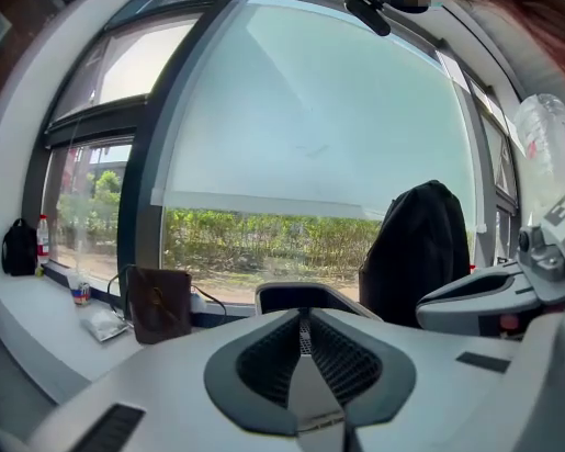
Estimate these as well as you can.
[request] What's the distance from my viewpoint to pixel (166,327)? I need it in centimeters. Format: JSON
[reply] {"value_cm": 32.6}
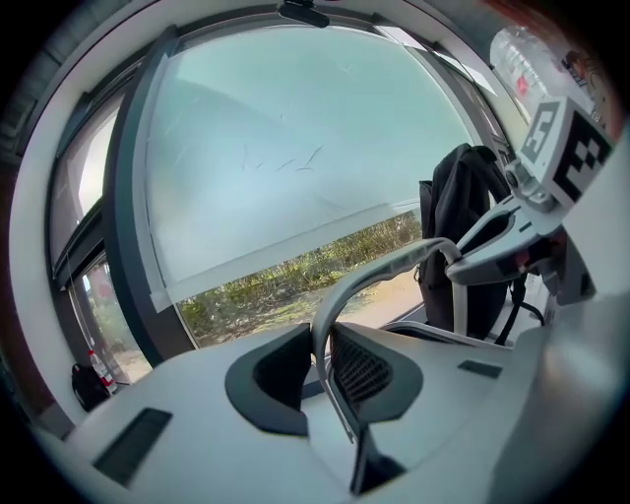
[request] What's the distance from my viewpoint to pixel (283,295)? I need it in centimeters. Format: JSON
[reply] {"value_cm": 134.7}
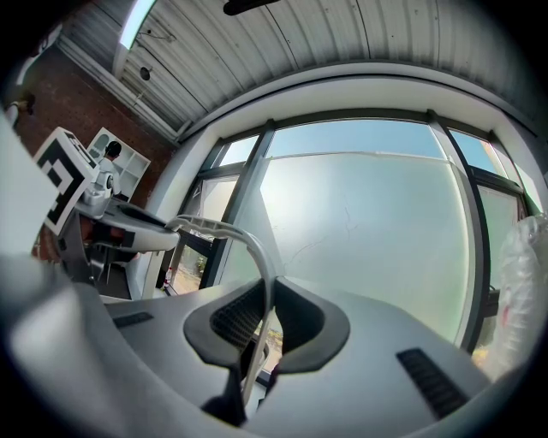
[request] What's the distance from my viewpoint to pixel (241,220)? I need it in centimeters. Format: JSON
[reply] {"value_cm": 101.1}
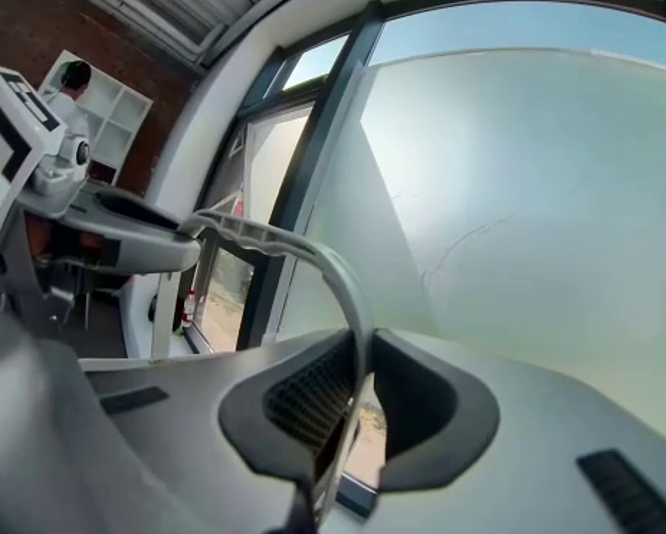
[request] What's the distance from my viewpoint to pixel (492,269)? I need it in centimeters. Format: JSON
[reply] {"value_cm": 42.9}
